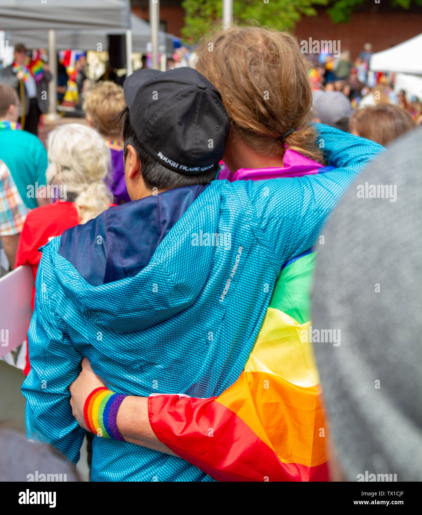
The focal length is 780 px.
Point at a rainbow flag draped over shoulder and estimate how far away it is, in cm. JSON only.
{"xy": [262, 392], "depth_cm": 120.5}
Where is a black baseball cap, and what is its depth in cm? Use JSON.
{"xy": [178, 118], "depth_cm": 125.5}
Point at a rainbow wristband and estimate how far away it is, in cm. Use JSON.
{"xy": [103, 412], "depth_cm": 126.6}
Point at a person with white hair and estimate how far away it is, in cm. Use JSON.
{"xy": [67, 191], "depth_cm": 209.0}
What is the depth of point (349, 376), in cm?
70.2
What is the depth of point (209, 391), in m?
1.250
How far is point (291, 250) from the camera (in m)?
1.228
